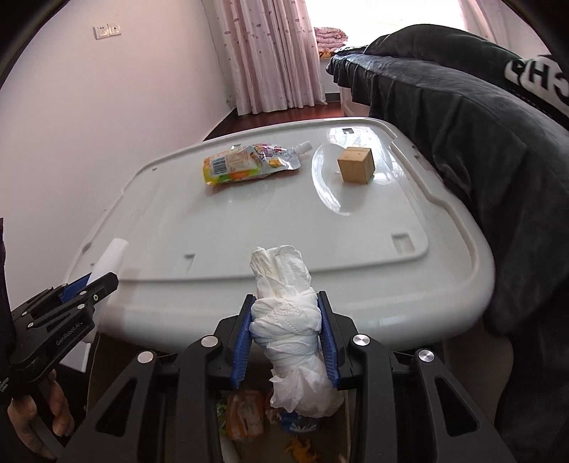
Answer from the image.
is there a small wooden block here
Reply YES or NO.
YES.

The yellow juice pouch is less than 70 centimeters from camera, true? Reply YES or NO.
YES.

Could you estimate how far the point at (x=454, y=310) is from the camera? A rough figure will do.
13 centimeters.

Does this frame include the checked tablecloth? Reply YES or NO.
NO.

